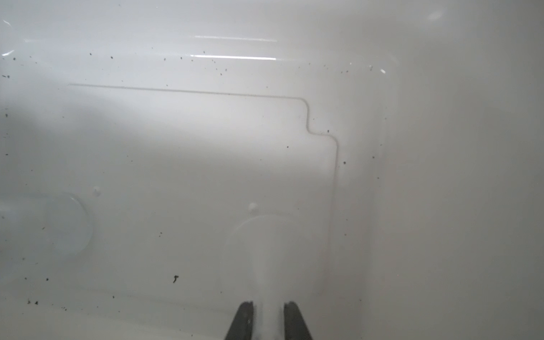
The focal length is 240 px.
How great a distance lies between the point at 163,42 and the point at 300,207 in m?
0.127

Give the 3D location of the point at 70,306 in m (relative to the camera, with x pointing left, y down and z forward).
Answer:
(0.153, 0.098, 0.178)

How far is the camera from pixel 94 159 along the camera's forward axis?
16.9 centimetres

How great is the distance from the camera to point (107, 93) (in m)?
0.164

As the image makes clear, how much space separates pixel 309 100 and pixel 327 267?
0.317 feet

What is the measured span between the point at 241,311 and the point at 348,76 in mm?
123

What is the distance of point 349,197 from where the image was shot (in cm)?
14.5

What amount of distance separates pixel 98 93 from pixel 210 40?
0.290 ft

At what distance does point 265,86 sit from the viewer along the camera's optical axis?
0.144 metres

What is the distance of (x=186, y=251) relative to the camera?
163 mm

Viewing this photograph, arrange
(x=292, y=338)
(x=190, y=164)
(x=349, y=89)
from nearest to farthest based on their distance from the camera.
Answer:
(x=292, y=338) → (x=349, y=89) → (x=190, y=164)

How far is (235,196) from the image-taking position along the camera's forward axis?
15.5 centimetres

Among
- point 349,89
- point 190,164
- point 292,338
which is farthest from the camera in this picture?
point 190,164

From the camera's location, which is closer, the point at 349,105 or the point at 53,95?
the point at 349,105

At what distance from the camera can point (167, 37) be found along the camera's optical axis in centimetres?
14.9

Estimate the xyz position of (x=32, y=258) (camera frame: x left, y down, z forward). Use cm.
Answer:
(18.3, 6.4, 17.9)

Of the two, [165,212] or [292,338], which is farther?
[165,212]

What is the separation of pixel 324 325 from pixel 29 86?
0.257 meters

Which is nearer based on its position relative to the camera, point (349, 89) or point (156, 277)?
point (349, 89)

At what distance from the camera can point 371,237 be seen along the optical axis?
0.478 ft

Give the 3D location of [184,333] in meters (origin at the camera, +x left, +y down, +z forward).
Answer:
(0.062, 0.108, 0.166)

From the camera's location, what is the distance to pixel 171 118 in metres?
0.158

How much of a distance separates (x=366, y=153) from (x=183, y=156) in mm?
115
